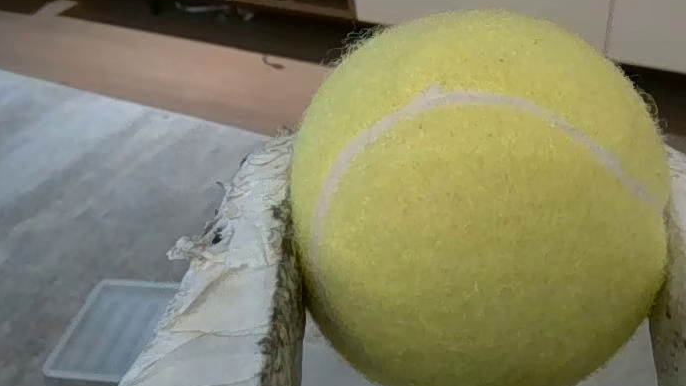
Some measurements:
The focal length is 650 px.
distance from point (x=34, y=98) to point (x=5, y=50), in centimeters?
33.6 cm.
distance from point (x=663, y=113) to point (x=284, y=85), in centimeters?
85.2 cm.
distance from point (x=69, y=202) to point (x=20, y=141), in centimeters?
29.0 cm.
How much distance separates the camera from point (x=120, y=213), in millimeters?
1252 mm.
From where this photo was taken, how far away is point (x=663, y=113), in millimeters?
1287 mm.
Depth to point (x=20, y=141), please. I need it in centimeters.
148.9 cm.
